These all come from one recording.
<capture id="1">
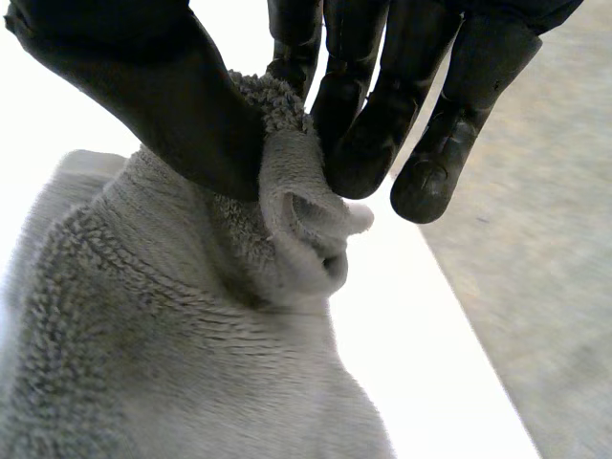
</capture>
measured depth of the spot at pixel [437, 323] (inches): 19.3
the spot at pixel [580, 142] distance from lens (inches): 21.4
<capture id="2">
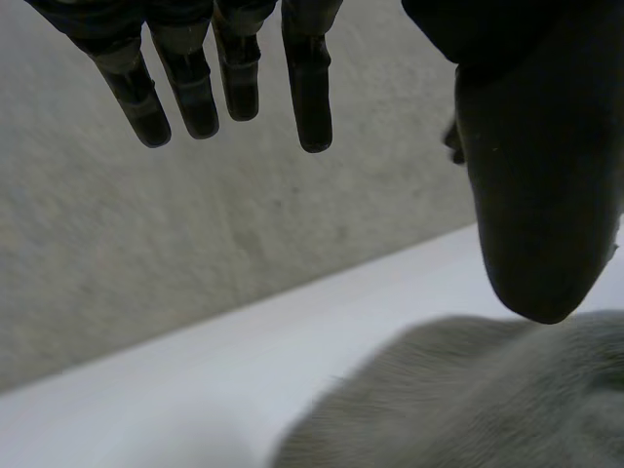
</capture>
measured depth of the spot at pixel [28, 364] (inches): 19.5
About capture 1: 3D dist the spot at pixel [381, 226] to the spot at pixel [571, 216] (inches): 10.5
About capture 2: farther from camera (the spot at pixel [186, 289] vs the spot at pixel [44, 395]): spot at pixel [186, 289]
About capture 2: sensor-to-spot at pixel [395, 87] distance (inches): 30.3
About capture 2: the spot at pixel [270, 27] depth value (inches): 25.1
